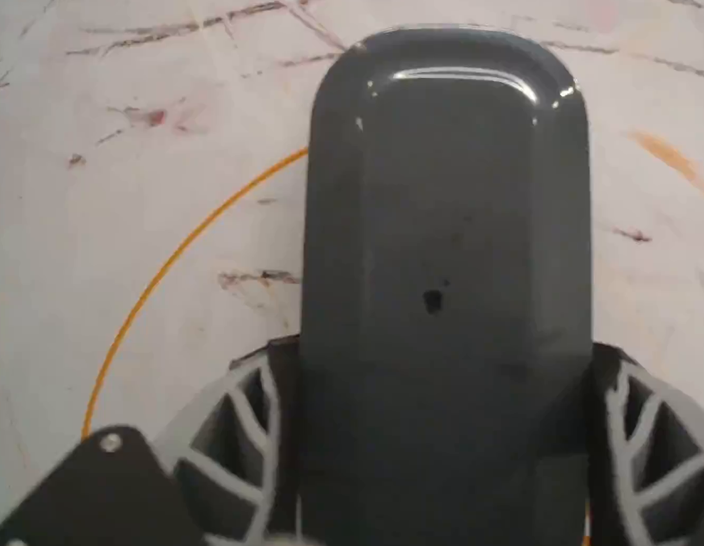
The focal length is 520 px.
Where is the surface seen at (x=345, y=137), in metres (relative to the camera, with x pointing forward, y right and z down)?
(0.107, -0.002, -0.028)

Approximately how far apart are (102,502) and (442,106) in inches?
3.52

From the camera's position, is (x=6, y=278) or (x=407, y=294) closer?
(x=407, y=294)

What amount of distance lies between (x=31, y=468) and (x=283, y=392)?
96mm

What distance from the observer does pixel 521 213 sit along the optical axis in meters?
0.100

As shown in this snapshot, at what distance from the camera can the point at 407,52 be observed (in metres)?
0.105

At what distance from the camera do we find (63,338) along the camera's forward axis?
0.469 feet

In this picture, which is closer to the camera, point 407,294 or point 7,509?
point 407,294

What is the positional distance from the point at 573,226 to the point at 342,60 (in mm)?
62

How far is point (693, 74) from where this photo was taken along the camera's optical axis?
0.111 meters

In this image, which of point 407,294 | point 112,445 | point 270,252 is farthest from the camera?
point 270,252

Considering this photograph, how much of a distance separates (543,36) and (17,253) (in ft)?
0.507

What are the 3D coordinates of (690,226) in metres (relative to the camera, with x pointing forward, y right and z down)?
(0.113, 0.084, -0.010)

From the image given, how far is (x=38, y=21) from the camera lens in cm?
14.3

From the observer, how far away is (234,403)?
0.097 metres

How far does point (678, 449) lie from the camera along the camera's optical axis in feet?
0.266

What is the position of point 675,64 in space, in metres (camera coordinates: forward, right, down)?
(0.112, 0.082, -0.053)

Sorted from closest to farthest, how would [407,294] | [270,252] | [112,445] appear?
[112,445], [407,294], [270,252]

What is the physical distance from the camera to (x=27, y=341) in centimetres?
14.5

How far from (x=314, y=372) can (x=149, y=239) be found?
0.198 ft

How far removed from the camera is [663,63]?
113 mm

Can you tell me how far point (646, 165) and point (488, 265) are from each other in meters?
0.054

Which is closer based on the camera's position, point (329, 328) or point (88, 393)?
point (329, 328)
